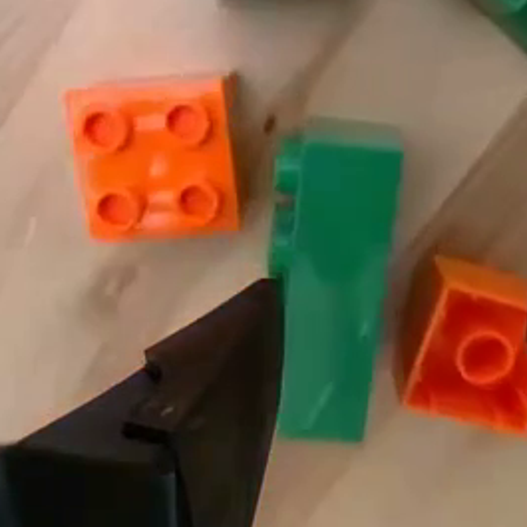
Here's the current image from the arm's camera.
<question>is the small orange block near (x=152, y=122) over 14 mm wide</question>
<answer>Yep</answer>
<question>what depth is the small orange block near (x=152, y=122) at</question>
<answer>Maybe 126 mm.</answer>
